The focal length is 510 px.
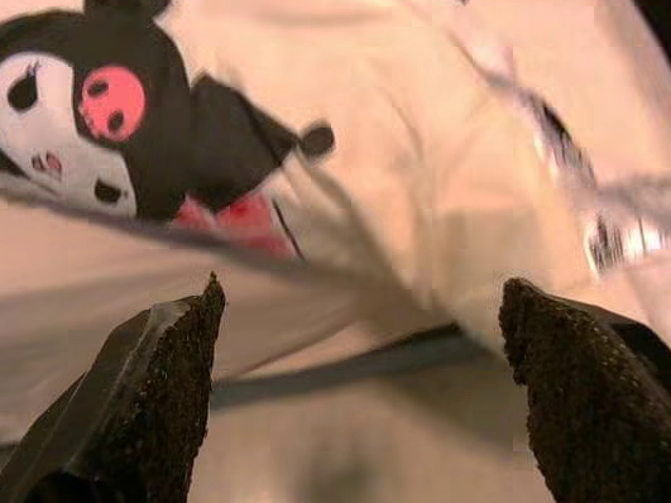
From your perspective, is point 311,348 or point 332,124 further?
point 311,348

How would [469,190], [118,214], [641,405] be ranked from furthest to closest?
1. [118,214]
2. [469,190]
3. [641,405]

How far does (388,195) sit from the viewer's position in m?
0.262

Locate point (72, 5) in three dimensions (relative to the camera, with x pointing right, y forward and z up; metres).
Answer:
(-0.156, 0.300, 0.146)

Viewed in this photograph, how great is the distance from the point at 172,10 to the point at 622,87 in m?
0.288

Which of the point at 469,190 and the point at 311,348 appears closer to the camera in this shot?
the point at 469,190

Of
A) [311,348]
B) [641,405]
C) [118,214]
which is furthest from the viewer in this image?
[311,348]

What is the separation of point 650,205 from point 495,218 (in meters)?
0.078

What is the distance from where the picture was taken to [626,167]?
320 mm

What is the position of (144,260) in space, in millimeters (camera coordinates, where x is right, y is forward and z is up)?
(-131, 347, -7)

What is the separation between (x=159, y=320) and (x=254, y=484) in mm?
675

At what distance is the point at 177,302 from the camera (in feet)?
0.301

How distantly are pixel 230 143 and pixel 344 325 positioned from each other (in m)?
0.231

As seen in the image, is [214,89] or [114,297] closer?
[214,89]

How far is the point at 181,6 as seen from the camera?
0.948 feet

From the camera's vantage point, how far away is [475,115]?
0.250m

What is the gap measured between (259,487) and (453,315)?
0.505 metres

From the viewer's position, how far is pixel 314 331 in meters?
0.457

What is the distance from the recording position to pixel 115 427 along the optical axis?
60mm

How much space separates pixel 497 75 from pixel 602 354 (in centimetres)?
21.6

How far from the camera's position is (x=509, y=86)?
0.853ft

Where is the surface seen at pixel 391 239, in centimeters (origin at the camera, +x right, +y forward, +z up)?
(2.9, 27.6, 0.6)

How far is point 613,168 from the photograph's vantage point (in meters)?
0.318
